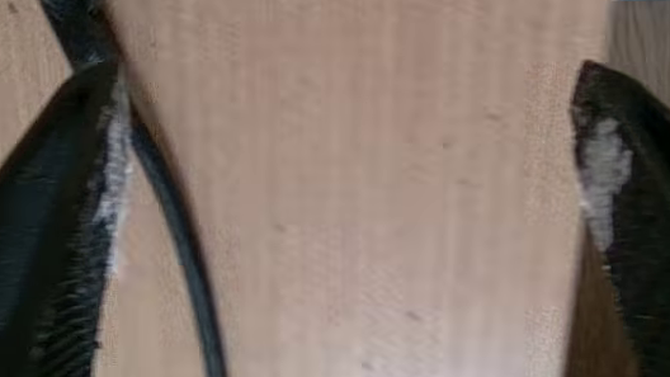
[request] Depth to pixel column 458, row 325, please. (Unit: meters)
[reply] Approximately 0.214 m.
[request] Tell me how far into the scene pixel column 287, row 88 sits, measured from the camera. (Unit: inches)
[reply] It's roughly 7.3 in from the lens.
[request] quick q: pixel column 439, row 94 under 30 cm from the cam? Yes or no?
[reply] Yes.
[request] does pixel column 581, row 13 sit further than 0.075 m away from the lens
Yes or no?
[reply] Yes.
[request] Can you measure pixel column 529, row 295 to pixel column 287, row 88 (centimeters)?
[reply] About 8.0 cm apart.
